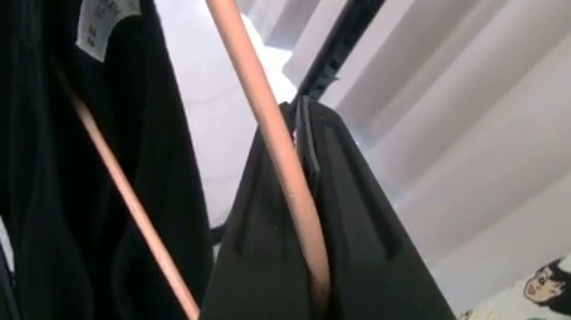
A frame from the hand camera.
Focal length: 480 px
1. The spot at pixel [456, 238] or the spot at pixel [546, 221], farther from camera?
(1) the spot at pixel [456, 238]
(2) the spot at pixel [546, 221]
1
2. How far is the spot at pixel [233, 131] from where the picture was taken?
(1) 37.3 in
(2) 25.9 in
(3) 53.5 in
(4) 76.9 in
3
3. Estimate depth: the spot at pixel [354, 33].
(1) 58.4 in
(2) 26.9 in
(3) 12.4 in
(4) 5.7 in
2
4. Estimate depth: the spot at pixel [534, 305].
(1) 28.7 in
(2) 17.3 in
2
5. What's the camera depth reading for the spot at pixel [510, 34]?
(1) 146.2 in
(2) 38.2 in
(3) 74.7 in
2
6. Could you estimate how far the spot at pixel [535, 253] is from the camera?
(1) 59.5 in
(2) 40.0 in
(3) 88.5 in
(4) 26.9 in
2
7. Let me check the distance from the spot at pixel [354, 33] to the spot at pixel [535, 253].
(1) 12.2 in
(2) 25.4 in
2
